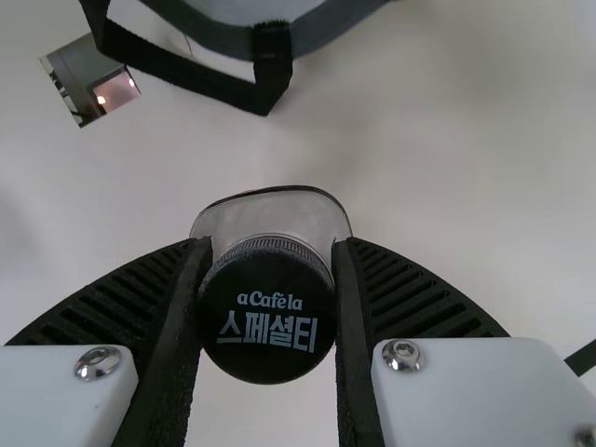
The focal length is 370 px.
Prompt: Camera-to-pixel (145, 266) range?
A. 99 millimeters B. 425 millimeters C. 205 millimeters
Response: A

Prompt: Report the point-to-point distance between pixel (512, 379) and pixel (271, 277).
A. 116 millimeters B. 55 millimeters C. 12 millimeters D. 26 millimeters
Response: B

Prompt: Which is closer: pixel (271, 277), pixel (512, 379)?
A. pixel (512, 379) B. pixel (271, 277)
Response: A

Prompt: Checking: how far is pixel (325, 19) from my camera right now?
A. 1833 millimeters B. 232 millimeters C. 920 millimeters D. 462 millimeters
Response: B

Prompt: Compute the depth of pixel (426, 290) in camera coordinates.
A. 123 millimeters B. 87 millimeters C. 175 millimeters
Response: B

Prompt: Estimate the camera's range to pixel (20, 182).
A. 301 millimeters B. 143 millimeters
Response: A

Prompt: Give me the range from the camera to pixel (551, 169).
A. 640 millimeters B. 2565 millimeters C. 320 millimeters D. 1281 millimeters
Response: C

